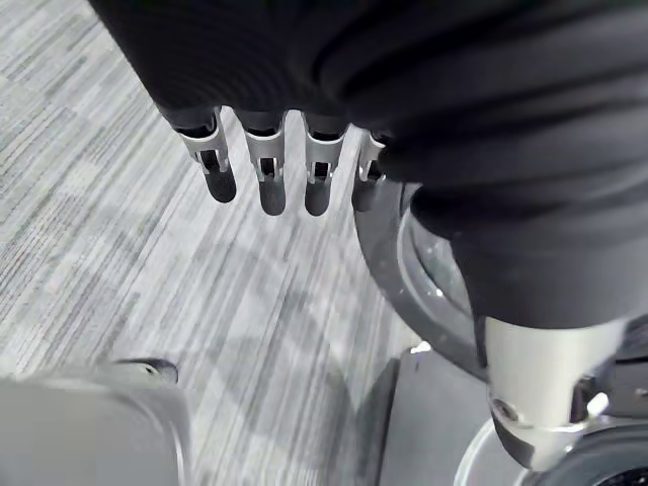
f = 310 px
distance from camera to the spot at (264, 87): 7 cm.
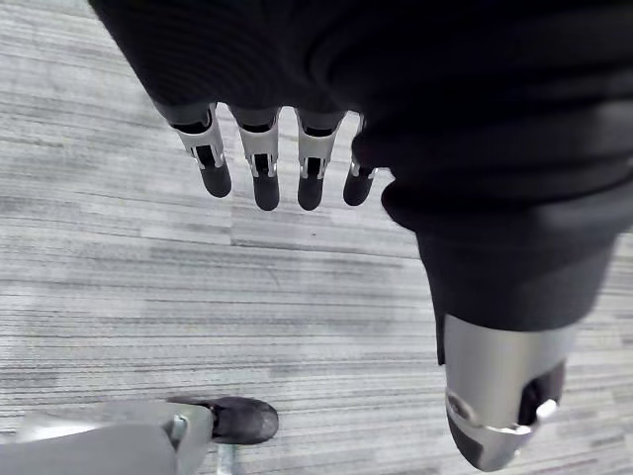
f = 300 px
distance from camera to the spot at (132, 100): 59 cm.
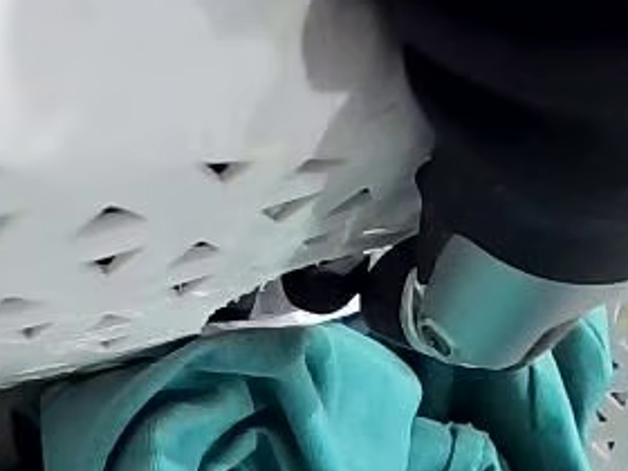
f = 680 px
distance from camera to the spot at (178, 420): 12 cm.
